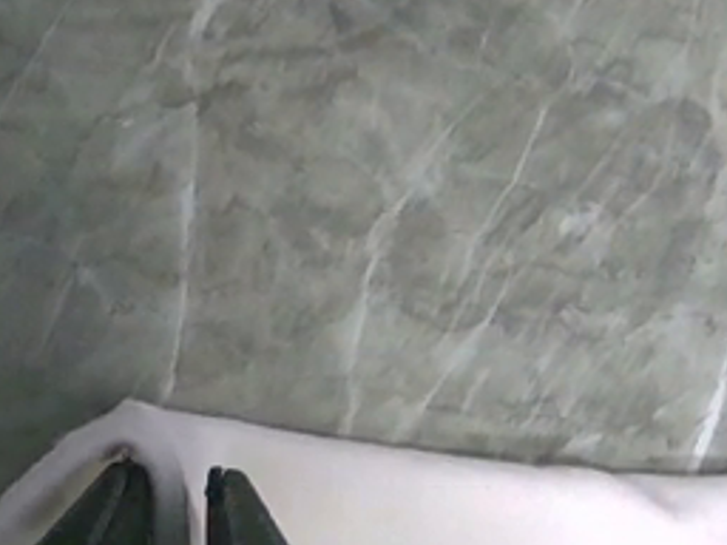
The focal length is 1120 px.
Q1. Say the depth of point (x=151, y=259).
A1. Approximately 16.1 cm.

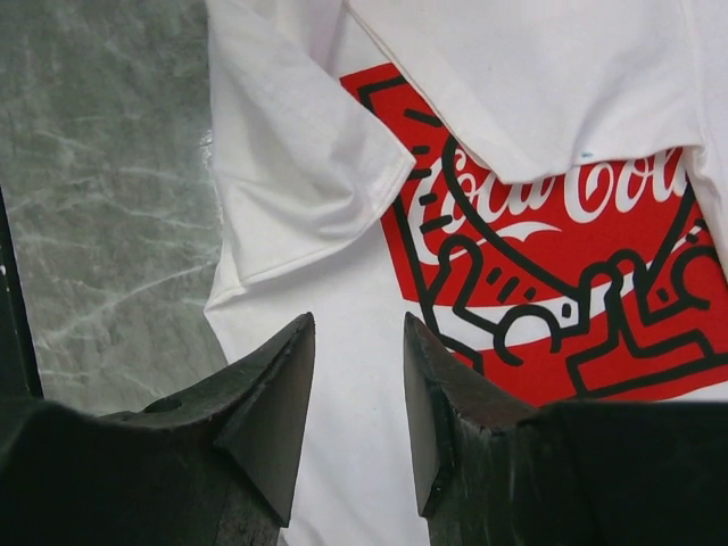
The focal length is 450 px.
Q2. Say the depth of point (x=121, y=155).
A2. Approximately 29.7 cm.

